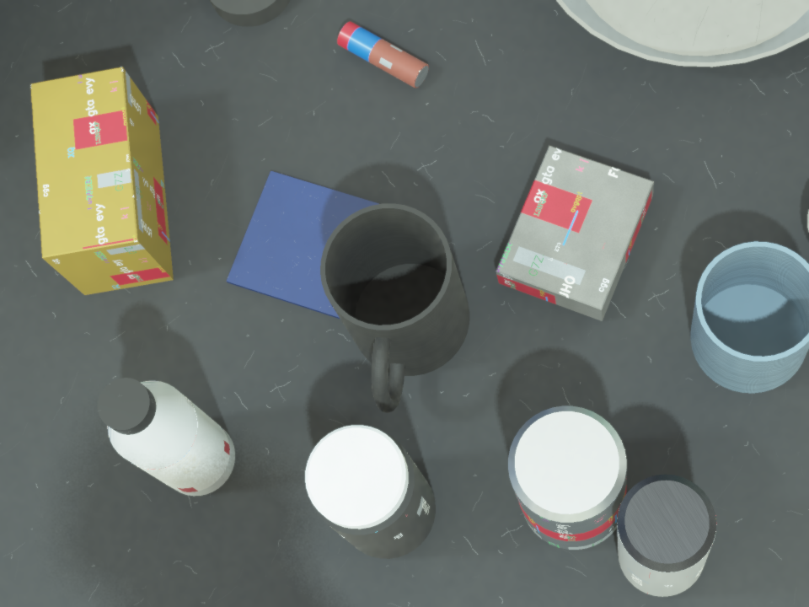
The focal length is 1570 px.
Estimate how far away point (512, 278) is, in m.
1.01
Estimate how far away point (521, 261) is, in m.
1.01
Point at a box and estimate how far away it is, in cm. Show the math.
Location: (575, 233)
Edge pixels: (547, 300), (602, 164)
Span in pixels = √((602 − 547)² + (300 − 164)²) = 147 px
Actual span ≈ 9.6 cm
Depth = focal length × actual span ÷ span in pixels = 1570 × 9.6 ÷ 147 = 102.5 cm
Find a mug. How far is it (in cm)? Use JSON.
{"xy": [394, 287], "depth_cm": 104.1}
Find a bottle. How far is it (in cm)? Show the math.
Location: (167, 435)
Edge pixels: (138, 466), (191, 402)
Span in pixels = √((191 − 138)² + (466 − 402)²) = 83 px
Actual span ≈ 4.8 cm
Depth = focal length × actual span ÷ span in pixels = 1570 × 4.8 ÷ 83 = 90.8 cm
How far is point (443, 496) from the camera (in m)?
1.00
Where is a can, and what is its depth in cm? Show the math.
Location: (569, 476)
Edge pixels: (510, 478), (625, 478)
Span in pixels = 625 − 510 = 115 px
Actual span ≈ 6.4 cm
Depth = focal length × actual span ÷ span in pixels = 1570 × 6.4 ÷ 115 = 87.4 cm
